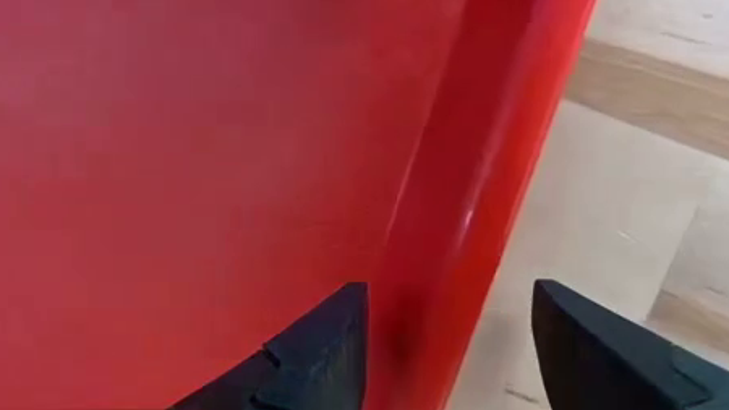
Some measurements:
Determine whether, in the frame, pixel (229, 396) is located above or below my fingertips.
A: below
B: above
A

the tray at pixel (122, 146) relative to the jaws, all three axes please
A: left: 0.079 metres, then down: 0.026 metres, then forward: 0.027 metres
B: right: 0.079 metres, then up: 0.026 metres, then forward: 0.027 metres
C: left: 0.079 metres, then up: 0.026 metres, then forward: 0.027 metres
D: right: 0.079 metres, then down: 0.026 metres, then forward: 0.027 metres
C

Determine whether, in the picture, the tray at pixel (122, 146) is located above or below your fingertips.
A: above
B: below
A

